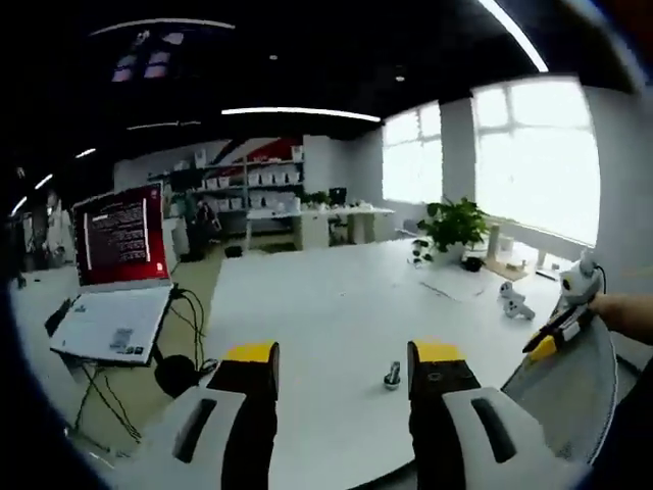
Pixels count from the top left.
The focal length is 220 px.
Taking depth into account, the white controller at 515,300 and the potted plant at 454,223 are 0.56 metres apart.
Taking depth into account, the surface at 351,109 and the white bench at 306,306 are 5.04 metres apart.
Taking depth into account, the surface at 386,172 and the surface at 503,304 are 4.27 metres apart.
Taking depth into account, the surface at 252,180 and the surface at 512,249 are 5.59 metres apart.
Taking depth into account, the surface at 374,137 and the surface at 420,121 are 1.65 metres apart.
Comparing the surface at 386,172 and the white controller at 515,300, the more distant object is the surface at 386,172.
